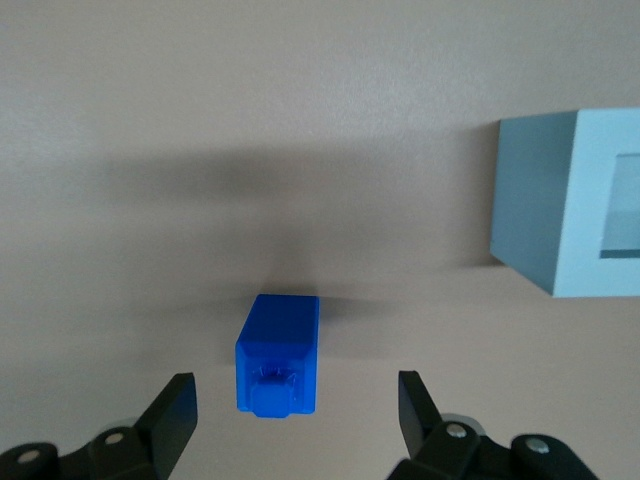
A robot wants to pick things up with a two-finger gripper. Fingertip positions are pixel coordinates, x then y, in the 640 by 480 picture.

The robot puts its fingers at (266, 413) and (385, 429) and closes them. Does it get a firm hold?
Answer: No

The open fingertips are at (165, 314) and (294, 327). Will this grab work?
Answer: No

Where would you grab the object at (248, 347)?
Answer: [[222, 360], [335, 367]]

